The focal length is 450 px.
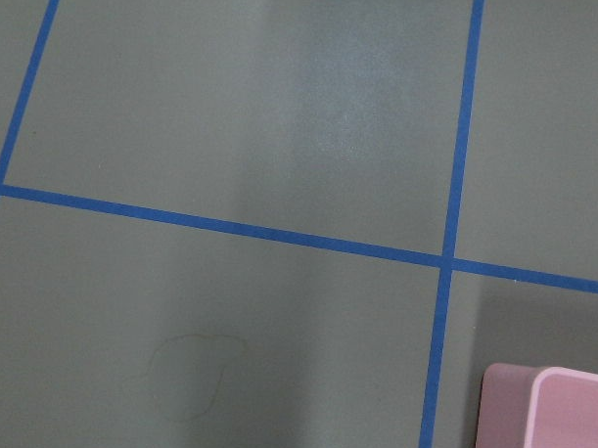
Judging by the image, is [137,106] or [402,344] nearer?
[402,344]

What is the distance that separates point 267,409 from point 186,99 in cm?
27.8

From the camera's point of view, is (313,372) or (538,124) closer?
(313,372)

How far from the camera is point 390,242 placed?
384 mm

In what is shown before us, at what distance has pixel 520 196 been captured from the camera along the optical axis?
38.8 cm

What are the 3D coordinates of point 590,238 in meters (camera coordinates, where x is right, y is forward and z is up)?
(0.244, 0.380, -0.012)

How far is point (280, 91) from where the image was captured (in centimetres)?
41.0

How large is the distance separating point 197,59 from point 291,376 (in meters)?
0.295

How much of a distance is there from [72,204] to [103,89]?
0.363 feet

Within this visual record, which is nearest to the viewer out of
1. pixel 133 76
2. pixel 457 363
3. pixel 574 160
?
pixel 457 363

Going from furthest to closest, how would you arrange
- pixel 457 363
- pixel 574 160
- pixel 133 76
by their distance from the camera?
pixel 133 76 → pixel 574 160 → pixel 457 363

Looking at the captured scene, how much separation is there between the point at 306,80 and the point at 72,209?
0.238 m

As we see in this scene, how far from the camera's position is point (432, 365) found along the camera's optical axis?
36.6 centimetres

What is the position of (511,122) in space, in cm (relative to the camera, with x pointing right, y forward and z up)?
(18.7, 39.9, 8.9)

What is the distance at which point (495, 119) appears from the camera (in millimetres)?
400

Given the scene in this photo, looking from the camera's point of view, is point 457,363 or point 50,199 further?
point 50,199

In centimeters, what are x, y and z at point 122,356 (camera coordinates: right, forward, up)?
(-14.6, 37.3, -11.0)

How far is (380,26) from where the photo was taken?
419 mm

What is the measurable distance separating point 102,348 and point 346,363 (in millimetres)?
203

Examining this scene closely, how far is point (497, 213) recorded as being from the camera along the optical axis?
1.265 feet

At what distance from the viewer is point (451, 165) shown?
39.4 cm

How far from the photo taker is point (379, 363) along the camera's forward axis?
367mm

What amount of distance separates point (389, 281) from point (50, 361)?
11.40 inches
